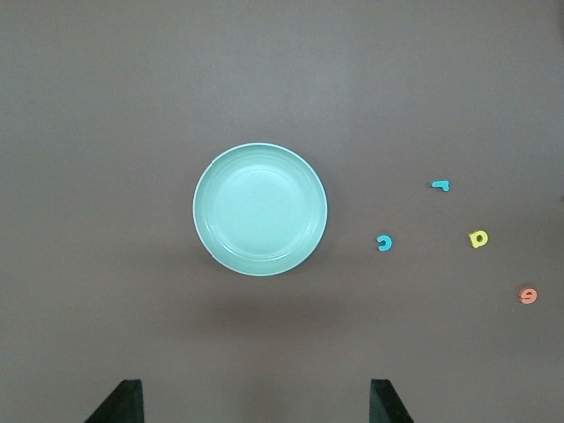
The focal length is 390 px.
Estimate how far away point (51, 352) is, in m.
0.641
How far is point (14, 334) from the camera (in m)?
0.634
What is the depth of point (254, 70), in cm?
55.0
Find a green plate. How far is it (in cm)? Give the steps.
Pixel: (260, 206)
Endpoints: (193, 209), (326, 209)
Apparent size = 326 - 193 = 133 px
Actual size ~ 19.6 cm
Depth = focal length * actual size / apparent size = 390 * 19.6 / 133 = 57.5 cm
